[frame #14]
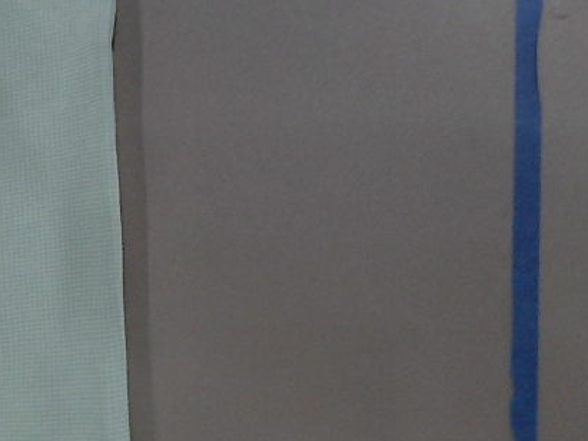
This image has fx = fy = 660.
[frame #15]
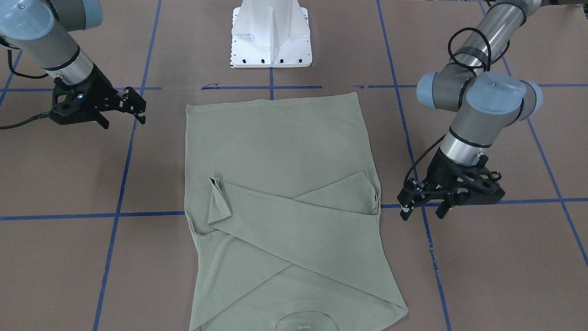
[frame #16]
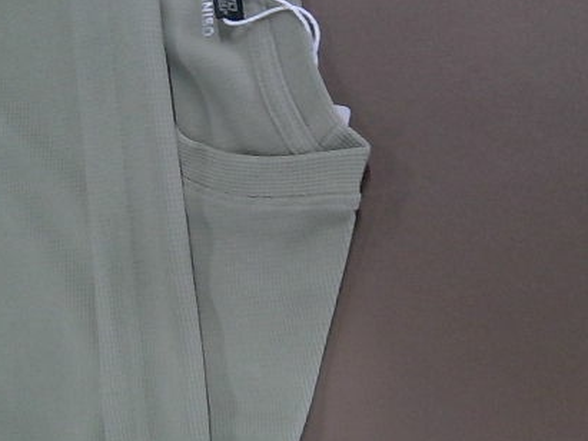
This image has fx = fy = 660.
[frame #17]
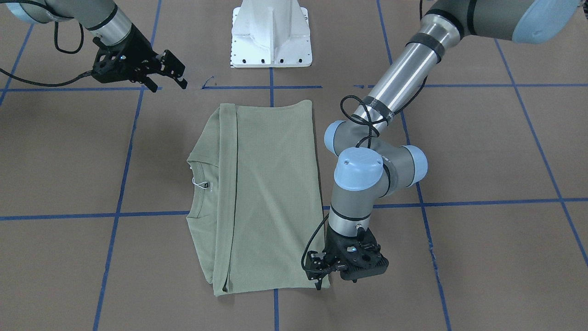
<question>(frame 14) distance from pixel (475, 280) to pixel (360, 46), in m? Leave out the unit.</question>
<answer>0.102</answer>
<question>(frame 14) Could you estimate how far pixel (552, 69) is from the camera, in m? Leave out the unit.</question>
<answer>0.257</answer>
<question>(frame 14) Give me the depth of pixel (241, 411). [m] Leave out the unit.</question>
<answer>0.259</answer>
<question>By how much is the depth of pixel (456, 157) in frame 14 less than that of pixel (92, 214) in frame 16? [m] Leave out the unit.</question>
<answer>0.055</answer>
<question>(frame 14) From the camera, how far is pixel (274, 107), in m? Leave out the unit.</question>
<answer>0.267</answer>
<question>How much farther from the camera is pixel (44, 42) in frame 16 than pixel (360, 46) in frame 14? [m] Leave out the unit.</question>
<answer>0.061</answer>
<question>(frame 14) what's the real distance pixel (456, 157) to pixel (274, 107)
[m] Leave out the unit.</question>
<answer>0.074</answer>
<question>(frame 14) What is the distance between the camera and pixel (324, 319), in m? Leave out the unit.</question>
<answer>0.259</answer>
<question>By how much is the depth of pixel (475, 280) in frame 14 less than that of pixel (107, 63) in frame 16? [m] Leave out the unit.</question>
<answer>0.061</answer>
